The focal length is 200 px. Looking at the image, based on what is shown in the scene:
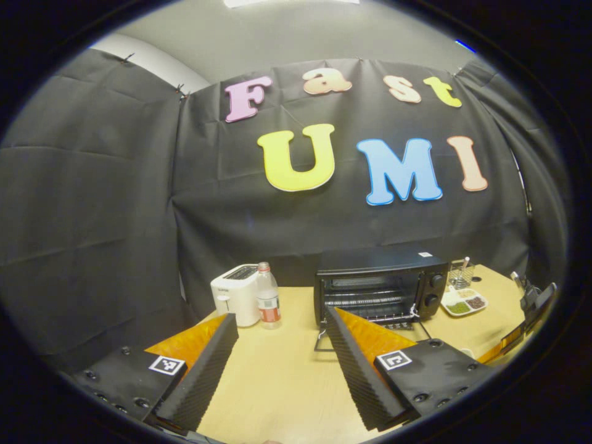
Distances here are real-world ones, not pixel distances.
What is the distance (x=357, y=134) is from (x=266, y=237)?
26.97 inches

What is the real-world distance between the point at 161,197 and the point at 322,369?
1.018 metres

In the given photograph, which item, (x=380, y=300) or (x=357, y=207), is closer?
(x=380, y=300)

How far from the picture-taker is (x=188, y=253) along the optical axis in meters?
0.917

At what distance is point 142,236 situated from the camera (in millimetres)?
672

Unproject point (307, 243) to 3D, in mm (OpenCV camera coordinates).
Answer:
(51, 105, 857)

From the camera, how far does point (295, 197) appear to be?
842mm

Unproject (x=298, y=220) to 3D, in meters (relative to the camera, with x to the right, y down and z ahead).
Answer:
(0.012, -0.008, 0.852)

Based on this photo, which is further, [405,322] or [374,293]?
[374,293]

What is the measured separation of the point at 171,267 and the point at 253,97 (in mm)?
1156

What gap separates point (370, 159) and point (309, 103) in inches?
18.22

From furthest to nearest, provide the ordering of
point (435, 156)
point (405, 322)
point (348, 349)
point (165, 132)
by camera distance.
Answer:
point (165, 132) > point (435, 156) > point (405, 322) > point (348, 349)

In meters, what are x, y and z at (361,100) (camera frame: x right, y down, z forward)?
(0.352, -0.698, 0.792)

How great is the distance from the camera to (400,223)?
0.775 m

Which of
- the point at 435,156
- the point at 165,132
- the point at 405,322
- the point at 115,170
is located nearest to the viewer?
the point at 405,322

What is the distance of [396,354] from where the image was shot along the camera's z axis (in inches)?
2.57

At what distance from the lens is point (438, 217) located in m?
0.728

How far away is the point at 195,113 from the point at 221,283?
45.70 inches

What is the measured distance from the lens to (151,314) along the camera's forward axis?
62.7cm

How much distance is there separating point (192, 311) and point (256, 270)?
66.7 cm

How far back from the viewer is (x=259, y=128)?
89.1cm

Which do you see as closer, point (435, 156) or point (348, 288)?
point (348, 288)

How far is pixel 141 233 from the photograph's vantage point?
672 mm
